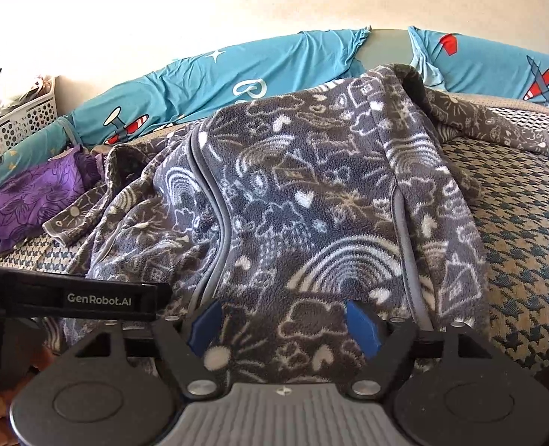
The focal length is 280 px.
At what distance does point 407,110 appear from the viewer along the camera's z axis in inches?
7.83

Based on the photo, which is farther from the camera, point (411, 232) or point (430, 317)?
point (411, 232)

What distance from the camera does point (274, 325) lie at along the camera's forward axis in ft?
0.512

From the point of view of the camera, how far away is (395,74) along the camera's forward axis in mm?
223

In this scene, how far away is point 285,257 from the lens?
186 mm

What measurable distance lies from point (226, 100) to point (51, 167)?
1.410 feet

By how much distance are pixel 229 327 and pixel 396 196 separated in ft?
0.444

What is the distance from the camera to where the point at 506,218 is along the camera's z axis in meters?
0.191

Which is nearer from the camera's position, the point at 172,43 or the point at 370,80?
the point at 370,80

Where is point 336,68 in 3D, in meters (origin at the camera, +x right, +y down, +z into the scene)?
(0.127, -0.329, 0.517)

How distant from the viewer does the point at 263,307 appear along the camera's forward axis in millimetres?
165

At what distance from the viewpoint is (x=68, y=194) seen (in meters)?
0.376

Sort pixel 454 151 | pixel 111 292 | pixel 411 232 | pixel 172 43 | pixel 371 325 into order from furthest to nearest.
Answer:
pixel 172 43 > pixel 454 151 > pixel 411 232 > pixel 111 292 > pixel 371 325

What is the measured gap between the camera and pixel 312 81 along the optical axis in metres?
0.544

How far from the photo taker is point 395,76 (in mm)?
217

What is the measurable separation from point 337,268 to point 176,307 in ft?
0.366

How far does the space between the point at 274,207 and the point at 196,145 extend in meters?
0.084

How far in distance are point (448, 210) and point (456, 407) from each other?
0.483 ft

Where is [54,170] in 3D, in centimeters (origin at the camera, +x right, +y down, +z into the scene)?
(-43.2, -11.1, 41.7)

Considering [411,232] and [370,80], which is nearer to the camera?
[411,232]

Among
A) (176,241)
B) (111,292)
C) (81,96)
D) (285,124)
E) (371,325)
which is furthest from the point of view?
(81,96)

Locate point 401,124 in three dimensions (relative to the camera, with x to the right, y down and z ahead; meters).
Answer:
(0.098, -0.078, 0.193)

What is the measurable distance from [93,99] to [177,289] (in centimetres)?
76.7
